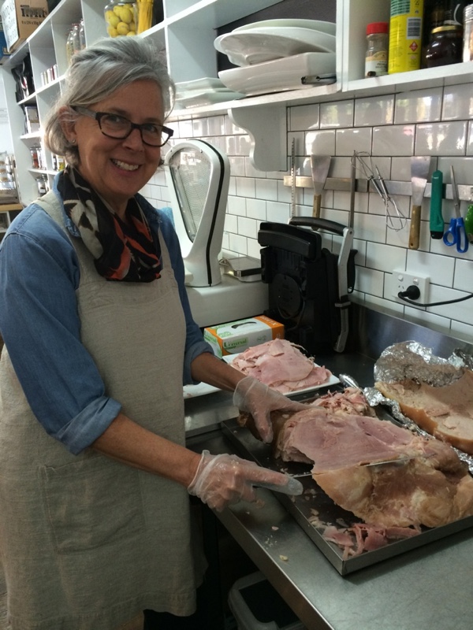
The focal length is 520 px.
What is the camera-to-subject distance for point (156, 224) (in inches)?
43.9

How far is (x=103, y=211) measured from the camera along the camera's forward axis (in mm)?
923

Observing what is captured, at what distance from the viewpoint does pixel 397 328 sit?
1.45 m

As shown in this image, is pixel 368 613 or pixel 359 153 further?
pixel 359 153

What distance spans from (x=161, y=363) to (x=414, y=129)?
881 millimetres

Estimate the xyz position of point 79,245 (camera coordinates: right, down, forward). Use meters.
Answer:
(-0.27, -0.12, 0.92)

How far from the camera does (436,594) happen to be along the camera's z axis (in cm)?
73

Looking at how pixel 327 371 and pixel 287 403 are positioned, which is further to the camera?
pixel 327 371

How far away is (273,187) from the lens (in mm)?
1908

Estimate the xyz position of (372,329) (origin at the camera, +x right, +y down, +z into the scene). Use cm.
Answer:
(40, 4, 153)

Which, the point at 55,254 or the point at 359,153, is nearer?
the point at 55,254

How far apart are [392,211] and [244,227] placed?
817 mm

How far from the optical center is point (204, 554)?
48.6 inches

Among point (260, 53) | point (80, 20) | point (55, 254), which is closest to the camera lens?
point (55, 254)

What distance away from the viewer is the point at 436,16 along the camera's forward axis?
1095mm

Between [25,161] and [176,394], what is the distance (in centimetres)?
467

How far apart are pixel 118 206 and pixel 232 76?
0.62 metres

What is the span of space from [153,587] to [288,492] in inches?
16.6

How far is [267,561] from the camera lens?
32.4 inches

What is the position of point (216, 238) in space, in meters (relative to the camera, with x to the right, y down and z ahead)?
(-0.07, -0.25, 1.74)

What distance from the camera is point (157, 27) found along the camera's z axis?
6.02 feet

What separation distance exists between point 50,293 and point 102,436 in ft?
0.82

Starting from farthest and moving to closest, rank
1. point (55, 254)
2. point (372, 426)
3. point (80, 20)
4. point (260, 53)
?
point (80, 20)
point (260, 53)
point (372, 426)
point (55, 254)
